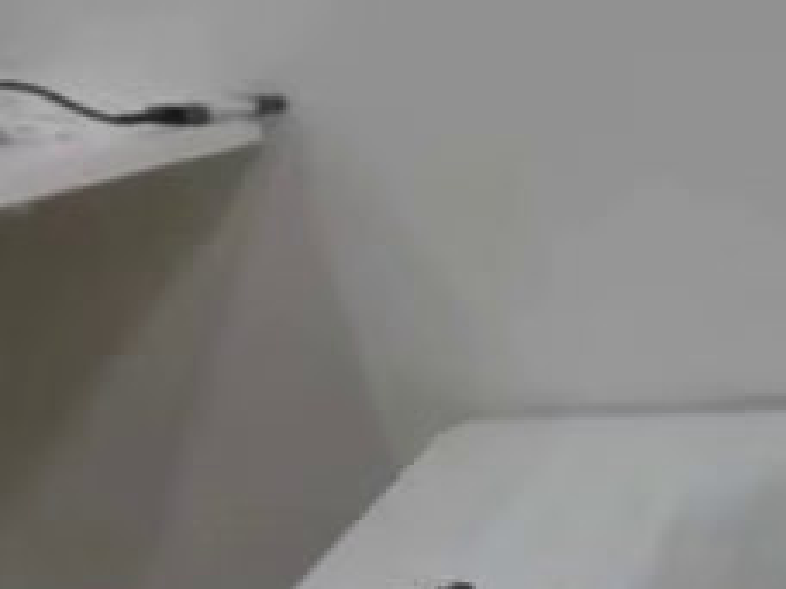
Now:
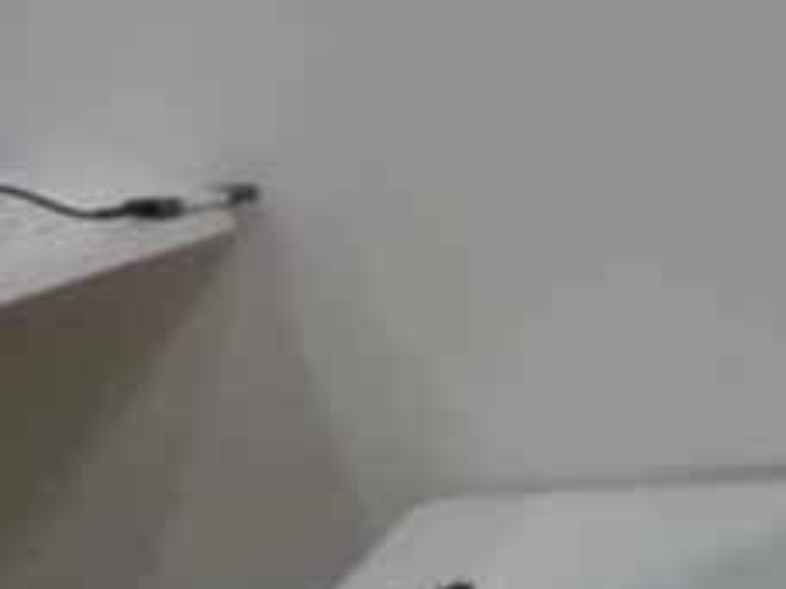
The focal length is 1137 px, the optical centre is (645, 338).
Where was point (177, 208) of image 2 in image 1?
[204, 115]
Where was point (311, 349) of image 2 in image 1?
[338, 267]
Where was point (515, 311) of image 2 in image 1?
[549, 230]
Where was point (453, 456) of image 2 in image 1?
[482, 379]
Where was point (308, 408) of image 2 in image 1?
[333, 327]
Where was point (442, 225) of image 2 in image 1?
[476, 139]
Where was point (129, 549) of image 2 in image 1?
[147, 470]
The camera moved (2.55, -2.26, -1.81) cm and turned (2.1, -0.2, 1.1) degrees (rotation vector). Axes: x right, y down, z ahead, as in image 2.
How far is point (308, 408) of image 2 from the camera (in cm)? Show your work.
Match in image 1: (333, 327)
Lens distortion: small
With the camera's turn undone = (333, 327) rotated by (-2.1, 0.2, -1.1) degrees = (337, 375)
Disparity in y = 375 − 408 = -33 px
Pixels from centre = 375 − 338 = 37 px
Depth = (focal length × move down − pixels from centre × move ahead) ÷ disparity = (1137 × (-2.26) − 37 × (-1.81)) ÷ (-33) = (-2569.62 − (-66.97)) ÷ (-33) = -2502.65 ÷ (-33) = 75.8 cm
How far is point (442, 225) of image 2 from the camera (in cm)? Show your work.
Match in image 1: (476, 139)
Lens distortion: small
With the camera's turn undone = (476, 139) rotated by (-2.1, 0.2, -1.1) degrees = (478, 185)
Disparity in y = 185 − 225 = -40 px
Pixels from centre = 185 − 338 = -153 px
Depth = (focal length × move down − pixels from centre × move ahead) ÷ disparity = (1137 × (-2.26) − (-153) × (-1.81)) ÷ (-40) = (-2569.62 − 276.93) ÷ (-40) = -2846.55 ÷ (-40) = 71.2 cm
